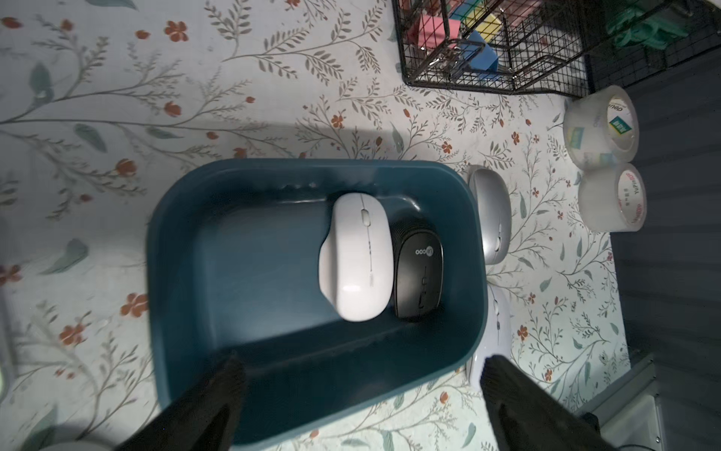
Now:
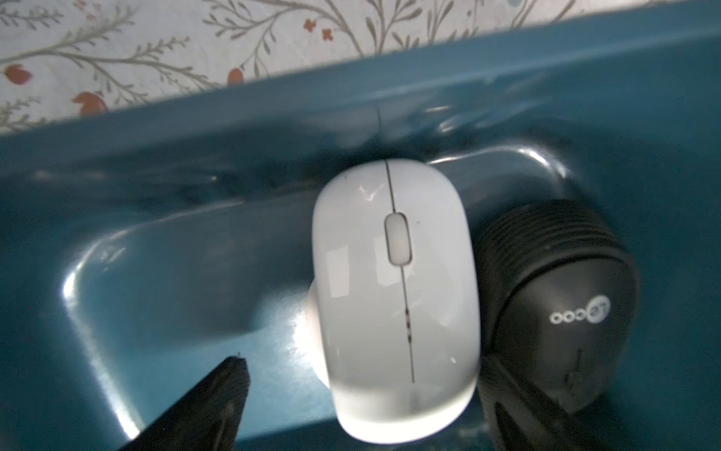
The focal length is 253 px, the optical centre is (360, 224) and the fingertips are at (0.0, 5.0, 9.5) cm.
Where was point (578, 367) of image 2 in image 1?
[425, 275]
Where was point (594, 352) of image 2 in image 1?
[431, 269]
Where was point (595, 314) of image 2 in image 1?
[428, 252]
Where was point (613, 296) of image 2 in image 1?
[434, 247]
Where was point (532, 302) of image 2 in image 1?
[409, 245]
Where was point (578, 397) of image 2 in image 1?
[429, 293]
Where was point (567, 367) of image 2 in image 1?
[422, 273]
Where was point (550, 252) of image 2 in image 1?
[414, 229]
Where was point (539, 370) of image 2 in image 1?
[413, 271]
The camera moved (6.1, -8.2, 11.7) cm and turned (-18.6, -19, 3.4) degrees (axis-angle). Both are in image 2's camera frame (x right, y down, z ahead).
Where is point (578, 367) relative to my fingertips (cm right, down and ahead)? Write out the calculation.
Match in image 1: (425, 275)
Lens distortion: small
Without the rotation = (425, 275) rotated by (18.6, 19, -3.4) degrees = (527, 185)
Disparity in y = 185 - 367 = -182 px
Pixels from centre = 185 - 224 = -39 px
Depth = (focal length · move down - pixels from centre · move ahead) / disparity = (253 · (-8.2) - (-39) · 11.7) / (-182) = (-2074.6 - (-456.3)) / (-182) = -1618.3 / (-182) = 8.9 cm
Right of the camera ≈ 7.7 cm
Down from the camera ≈ 4.7 cm
Offset = (right, down, depth) - fingertips = (7.7, 4.7, 8.9) - (0.0, 5.0, 9.5) = (7.7, -0.3, -0.6) cm
Between the fingers? no
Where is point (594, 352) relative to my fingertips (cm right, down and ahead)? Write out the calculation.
Match in image 1: (431, 269)
Lens distortion: small
Without the rotation = (431, 269) rotated by (18.6, 19, -3.4) degrees = (536, 178)
Disparity in y = 178 - 352 = -174 px
Pixels from centre = 178 - 224 = -46 px
Depth = (focal length · move down - pixels from centre · move ahead) / disparity = (253 · (-8.2) - (-46) · 11.7) / (-174) = (-2074.6 - (-538.2)) / (-174) = -1536.4 / (-174) = 8.8 cm
Right of the camera ≈ 8.2 cm
Down from the camera ≈ 4.2 cm
Offset = (right, down, depth) - fingertips = (8.2, 4.2, 8.8) - (0.0, 5.0, 9.5) = (8.2, -0.8, -0.7) cm
Between the fingers? no
